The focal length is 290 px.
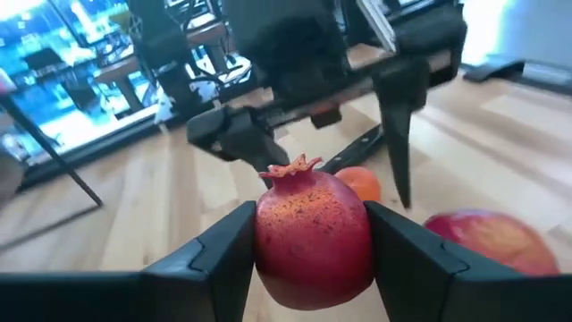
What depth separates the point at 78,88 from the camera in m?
2.981

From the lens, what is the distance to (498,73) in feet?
1.076

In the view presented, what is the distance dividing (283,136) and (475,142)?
8.32 inches

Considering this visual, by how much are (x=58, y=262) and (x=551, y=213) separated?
0.449 meters

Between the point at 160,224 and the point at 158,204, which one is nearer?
the point at 160,224

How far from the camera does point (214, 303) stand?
6.0 centimetres

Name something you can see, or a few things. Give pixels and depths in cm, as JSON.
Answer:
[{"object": "red pomegranate", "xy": [312, 237], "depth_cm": 8.6}]

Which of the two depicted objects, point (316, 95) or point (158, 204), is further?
point (158, 204)

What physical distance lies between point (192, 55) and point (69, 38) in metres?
3.218

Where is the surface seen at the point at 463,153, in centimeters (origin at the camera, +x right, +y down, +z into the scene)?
(15.4, -0.9, 25.3)

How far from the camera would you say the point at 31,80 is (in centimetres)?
288.4

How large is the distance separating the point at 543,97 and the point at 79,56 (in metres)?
3.651

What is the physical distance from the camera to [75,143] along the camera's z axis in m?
0.593

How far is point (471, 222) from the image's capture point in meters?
0.137

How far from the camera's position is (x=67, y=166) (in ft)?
1.164

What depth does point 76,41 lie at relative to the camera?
9.303ft

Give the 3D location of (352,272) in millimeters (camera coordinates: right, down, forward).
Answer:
(19, 32, 87)

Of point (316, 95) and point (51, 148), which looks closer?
point (316, 95)
